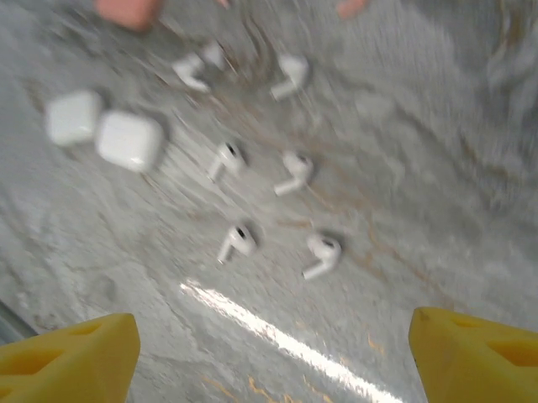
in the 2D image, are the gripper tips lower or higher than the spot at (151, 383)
Higher

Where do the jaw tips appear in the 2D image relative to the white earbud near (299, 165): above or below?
Below

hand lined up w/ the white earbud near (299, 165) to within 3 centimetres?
Yes

